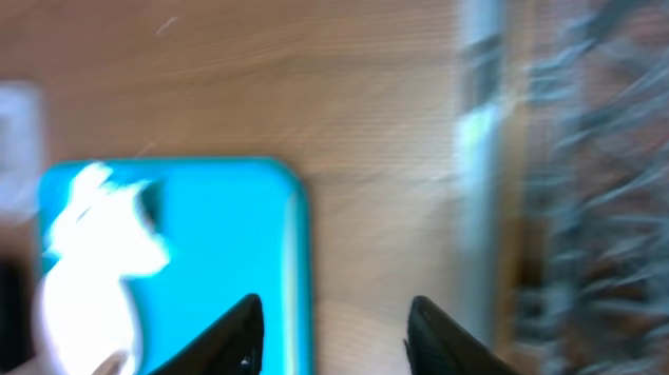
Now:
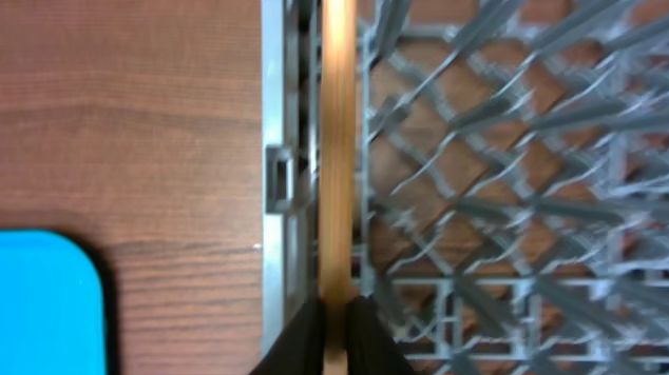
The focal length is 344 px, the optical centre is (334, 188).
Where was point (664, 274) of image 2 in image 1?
out of view
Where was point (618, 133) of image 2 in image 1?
out of view
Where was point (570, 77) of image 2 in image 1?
out of view
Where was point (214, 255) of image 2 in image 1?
[397, 186]
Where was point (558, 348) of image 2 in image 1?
out of view
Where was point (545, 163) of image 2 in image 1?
out of view
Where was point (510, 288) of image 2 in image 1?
out of view
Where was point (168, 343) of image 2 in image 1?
[353, 265]
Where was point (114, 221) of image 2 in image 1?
[311, 155]
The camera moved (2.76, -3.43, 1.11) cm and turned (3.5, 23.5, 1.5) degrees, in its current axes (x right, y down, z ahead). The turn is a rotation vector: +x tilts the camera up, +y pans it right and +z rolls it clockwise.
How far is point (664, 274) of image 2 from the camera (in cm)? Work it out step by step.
Match in image 1: out of view, so can't triangulate
Estimated depth ≈ 23.1 cm
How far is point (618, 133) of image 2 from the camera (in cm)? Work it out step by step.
Match in image 1: out of view, so can't triangulate
Estimated depth ≈ 22.9 cm
